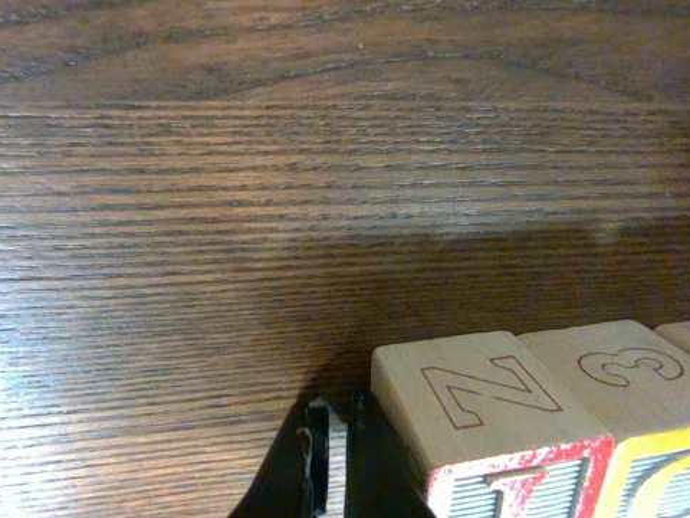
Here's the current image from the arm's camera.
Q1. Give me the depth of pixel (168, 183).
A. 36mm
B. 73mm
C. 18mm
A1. B. 73mm

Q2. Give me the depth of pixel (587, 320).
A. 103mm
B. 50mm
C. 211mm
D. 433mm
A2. A. 103mm

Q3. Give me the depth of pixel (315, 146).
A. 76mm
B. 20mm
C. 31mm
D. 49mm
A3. A. 76mm

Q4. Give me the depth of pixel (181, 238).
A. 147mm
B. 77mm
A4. B. 77mm

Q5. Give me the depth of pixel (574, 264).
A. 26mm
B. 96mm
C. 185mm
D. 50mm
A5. B. 96mm

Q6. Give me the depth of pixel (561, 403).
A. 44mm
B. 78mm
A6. B. 78mm

